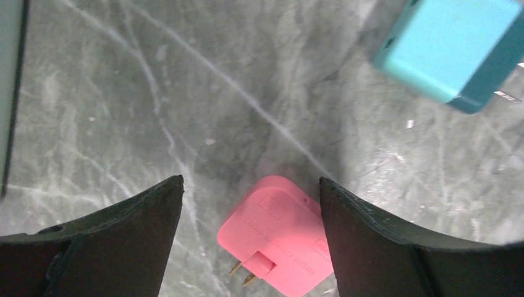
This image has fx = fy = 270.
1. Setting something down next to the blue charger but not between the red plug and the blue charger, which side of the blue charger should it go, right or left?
Right.
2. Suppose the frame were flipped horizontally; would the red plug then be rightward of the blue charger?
Yes.
